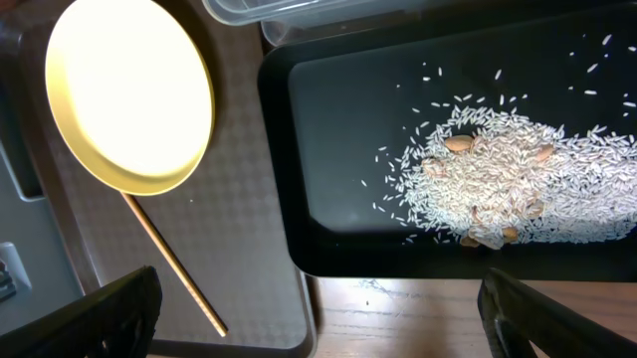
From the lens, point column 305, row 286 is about 32.4 cm away.
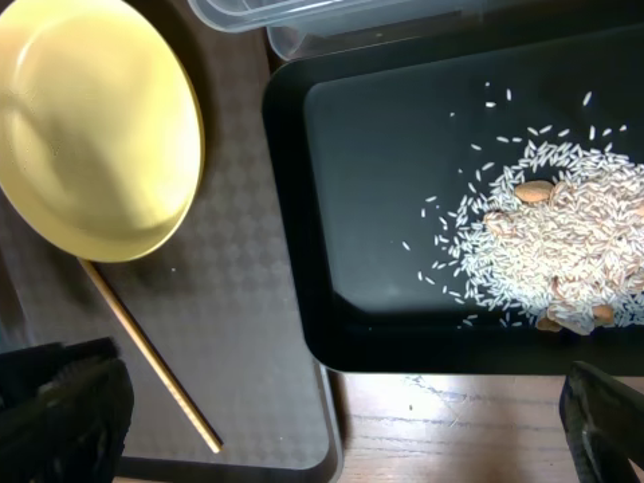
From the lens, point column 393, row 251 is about 28.3 cm away.
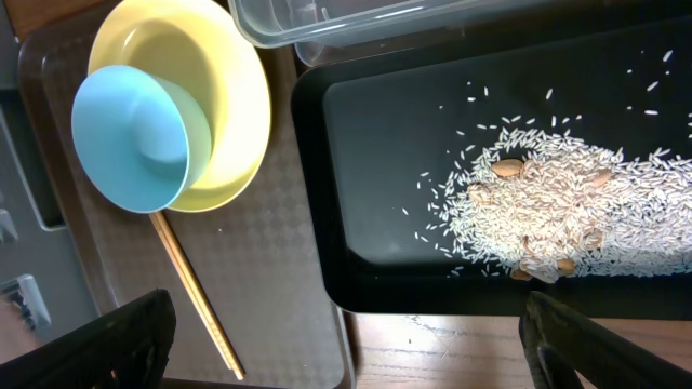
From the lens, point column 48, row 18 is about 33.8 cm away.
